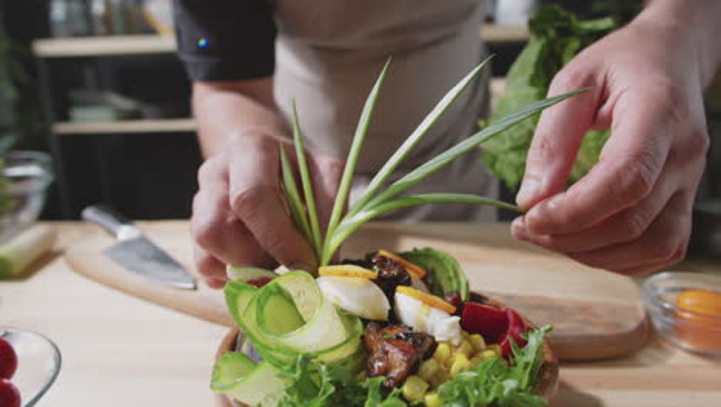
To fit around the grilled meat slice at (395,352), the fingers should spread 1.3 in.
